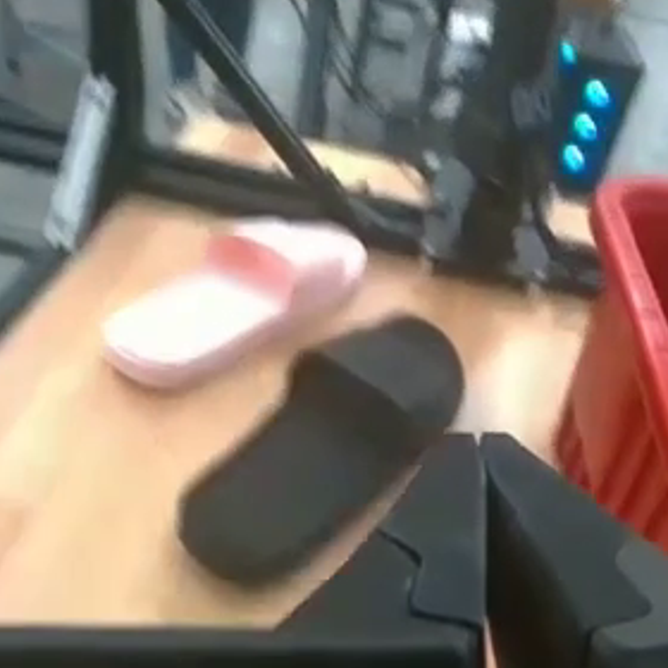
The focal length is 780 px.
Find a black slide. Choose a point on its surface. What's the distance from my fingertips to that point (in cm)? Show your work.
Where the fingertips would meet: at (481, 488), depth ≈ 10.9 cm
Black slide: at (366, 411), depth ≈ 51.8 cm
Forward = object depth − fingertip depth = 51.8 − 10.9 = 40.9 cm
Right of the fingertips ≈ -3.7 cm
Down from the fingertips ≈ 1.8 cm
Straight-line distance = √(forward² + right² + down²) = √(40.9² + (-3.7)² + 1.8²) = 41.1 cm
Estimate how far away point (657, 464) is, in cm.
38.5
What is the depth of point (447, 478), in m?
0.091
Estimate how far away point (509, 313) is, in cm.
72.9
